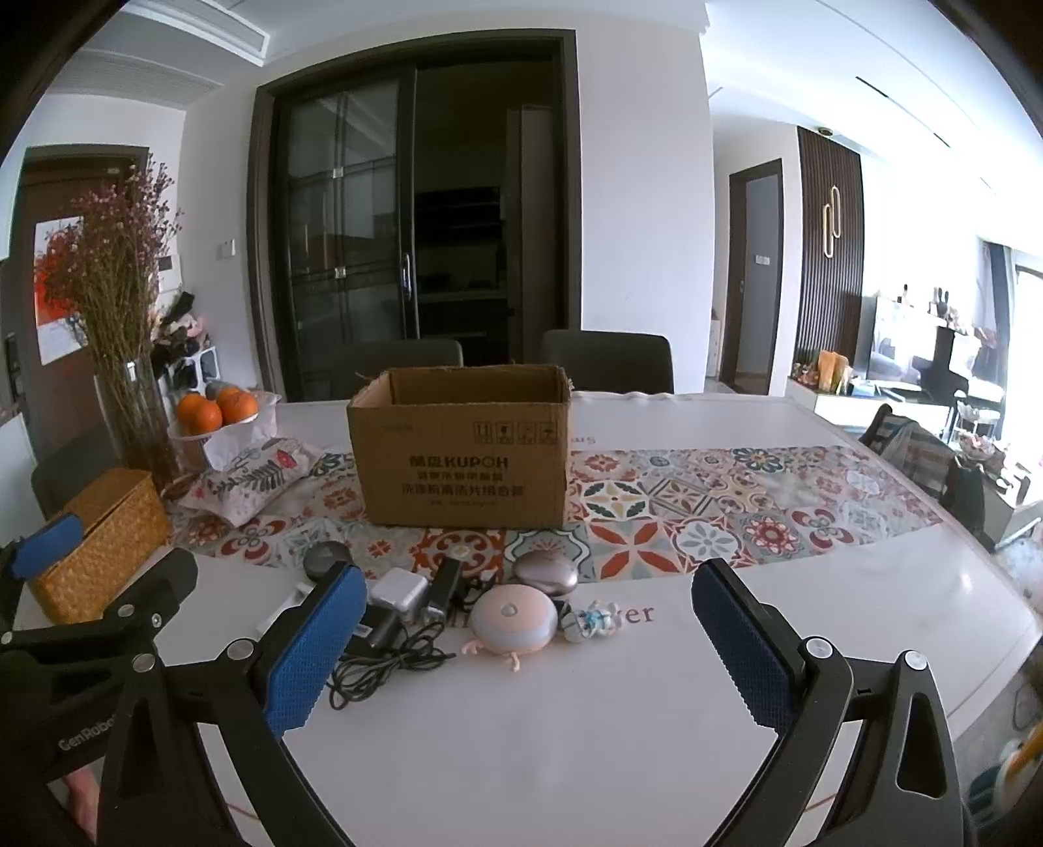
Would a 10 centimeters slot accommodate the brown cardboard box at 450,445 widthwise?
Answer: no
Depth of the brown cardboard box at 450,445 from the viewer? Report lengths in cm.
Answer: 39.8 centimeters
